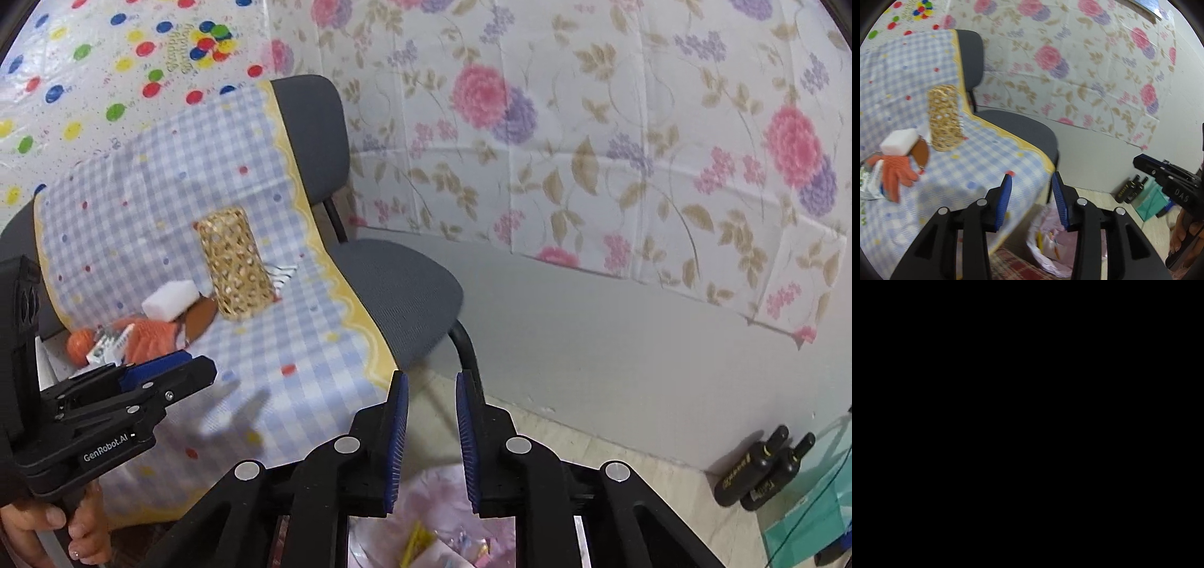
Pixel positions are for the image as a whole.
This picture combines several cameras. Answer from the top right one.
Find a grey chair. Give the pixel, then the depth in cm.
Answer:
(1010, 127), 36.9 cm

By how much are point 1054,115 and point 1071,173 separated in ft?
1.21

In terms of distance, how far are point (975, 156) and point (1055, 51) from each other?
1.603 feet

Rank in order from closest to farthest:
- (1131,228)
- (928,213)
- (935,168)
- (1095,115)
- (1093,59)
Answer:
(1131,228), (928,213), (935,168), (1093,59), (1095,115)

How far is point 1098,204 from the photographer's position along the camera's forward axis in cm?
70.9

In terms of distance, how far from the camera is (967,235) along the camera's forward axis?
0.05 m

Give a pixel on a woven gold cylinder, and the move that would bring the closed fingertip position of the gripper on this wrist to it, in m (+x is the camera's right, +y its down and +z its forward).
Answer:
(945, 118), offset (-0.174, -0.088, 0.092)

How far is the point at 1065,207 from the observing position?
0.07 meters

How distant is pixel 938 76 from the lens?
308mm

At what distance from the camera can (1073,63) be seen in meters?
0.44

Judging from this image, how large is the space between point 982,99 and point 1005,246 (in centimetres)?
72.8

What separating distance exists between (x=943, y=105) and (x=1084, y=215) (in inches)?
10.73

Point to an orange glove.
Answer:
(894, 172)

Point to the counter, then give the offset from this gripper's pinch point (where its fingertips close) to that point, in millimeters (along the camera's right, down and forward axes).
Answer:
(980, 164), offset (-97, 1, 110)

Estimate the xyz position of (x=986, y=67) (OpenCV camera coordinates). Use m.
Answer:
(-0.214, -0.371, 0.524)

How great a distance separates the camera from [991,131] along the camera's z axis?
34.7 cm

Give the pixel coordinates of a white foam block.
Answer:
(900, 143)

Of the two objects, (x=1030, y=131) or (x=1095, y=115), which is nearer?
(x=1030, y=131)

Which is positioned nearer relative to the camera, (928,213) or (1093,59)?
(928,213)

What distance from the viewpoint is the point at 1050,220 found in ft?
1.51

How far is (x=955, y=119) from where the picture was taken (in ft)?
0.82

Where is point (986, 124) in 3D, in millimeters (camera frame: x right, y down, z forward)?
(-132, -61, 375)
